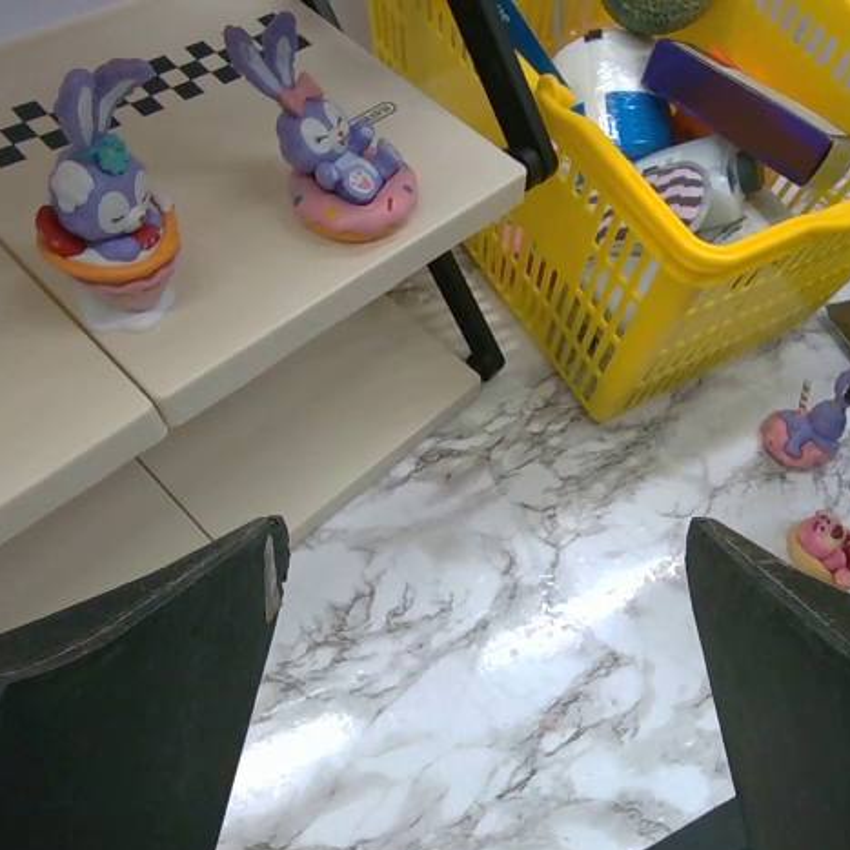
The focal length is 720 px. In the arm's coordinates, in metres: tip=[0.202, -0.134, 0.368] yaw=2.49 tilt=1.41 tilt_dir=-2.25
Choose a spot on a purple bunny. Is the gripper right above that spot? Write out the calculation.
Purple bunny: pixel (99, 186)
Spot straight below the gripper: (412, 757)
Gap right in the image ≈ -0.133 m
Gap up in the image ≈ 0.144 m
Image right, in the arm's axes = (cos(yaw), sin(yaw)) = (cos(2.49), sin(2.49)) = (-0.795, 0.606)
Image up, in the arm's axes = (-sin(yaw), cos(yaw)) = (-0.606, -0.795)
Move = gap right × image right + gap up × image up = -0.133 × (-0.795, 0.606) + 0.144 × (-0.606, -0.795) = (0.018, -0.195) m
New position = tip + move = (0.202, -0.134) + (0.018, -0.195) = (0.220, -0.329) m
Distance to move = √(0.018² + (-0.195)²) = 0.196 m
Lined up (within 0.02 m)? 0.196 ≥ 0.02, so no
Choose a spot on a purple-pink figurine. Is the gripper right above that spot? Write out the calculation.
Purple-pink figurine: pixel (354, 190)
Spot straight below the gripper: (412, 757)
Gap right in the image ≈ -0.053 m
Gap up in the image ≈ 0.206 m
Image right, in the arm's axes = (cos(yaw), sin(yaw)) = (cos(2.49), sin(2.49)) = (-0.795, 0.606)
Image up, in the arm's axes = (-sin(yaw), cos(yaw)) = (-0.606, -0.795)
Move = gap right × image right + gap up × image up = -0.053 × (-0.795, 0.606) + 0.206 × (-0.606, -0.795) = (-0.083, -0.196) m
New position = tip + move = (0.202, -0.134) + (-0.083, -0.196) = (0.119, -0.330) m
Distance to move = √((-0.083)² + (-0.196)²) = 0.213 m
Lined up (within 0.02 m)? 0.213 ≥ 0.02, so no
